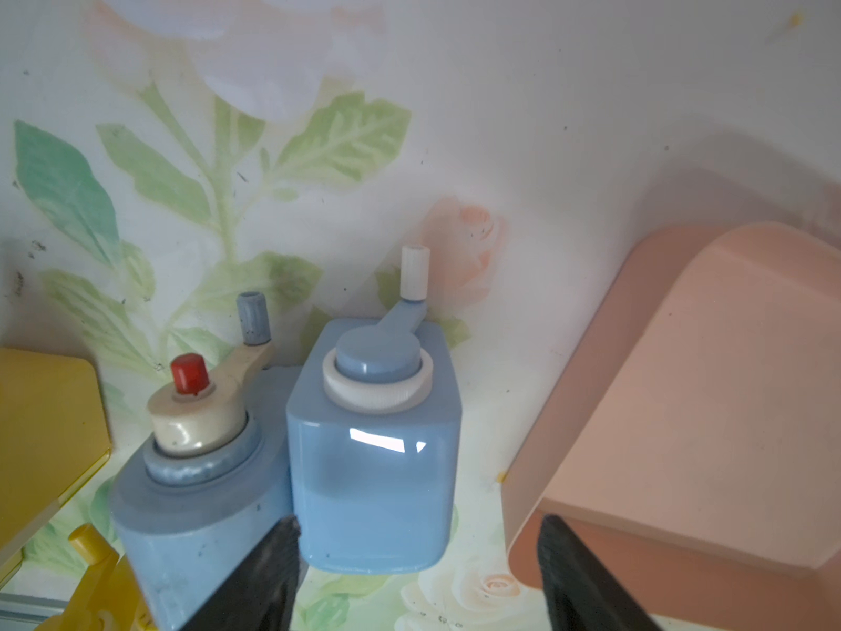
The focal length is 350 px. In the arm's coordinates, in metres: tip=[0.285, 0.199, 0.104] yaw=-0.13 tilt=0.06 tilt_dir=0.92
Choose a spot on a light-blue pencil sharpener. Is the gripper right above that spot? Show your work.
Light-blue pencil sharpener: pixel (373, 401)
Spot straight below the gripper: (420, 487)
Offset right in the image ≈ -0.013 m
Offset up in the image ≈ 0.023 m
Image right, in the arm's axes = (cos(yaw), sin(yaw)) = (cos(-0.13), sin(-0.13)) = (0.992, -0.130)
Image up, in the arm's axes = (-sin(yaw), cos(yaw)) = (0.130, 0.992)
Move = offset right × image right + offset up × image up = -0.013 × (0.992, -0.130) + 0.023 × (0.130, 0.992) = (-0.010, 0.025) m
Target = tip + move = (0.285, 0.199) + (-0.010, 0.025) = (0.275, 0.224) m
Length of the move = √((-0.010)² + 0.025²) = 0.027 m
Lined up (within 0.02 m)? 0.027 ≥ 0.02, so no
